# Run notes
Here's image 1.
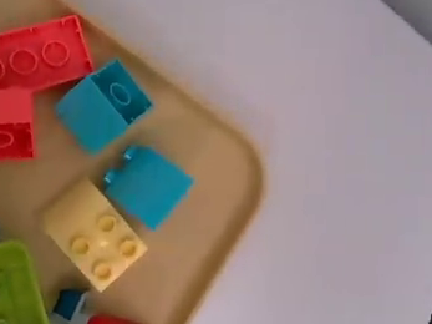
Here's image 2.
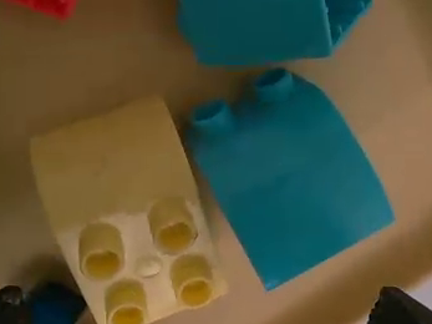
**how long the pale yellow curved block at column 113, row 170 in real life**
roughly 5 centimeters

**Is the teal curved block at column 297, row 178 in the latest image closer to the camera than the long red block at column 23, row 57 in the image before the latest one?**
yep

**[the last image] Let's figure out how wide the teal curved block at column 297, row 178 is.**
roughly 3 centimeters

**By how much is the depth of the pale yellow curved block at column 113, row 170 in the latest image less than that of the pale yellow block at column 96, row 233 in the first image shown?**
14 centimeters

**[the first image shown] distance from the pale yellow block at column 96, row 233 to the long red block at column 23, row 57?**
roughly 9 centimeters

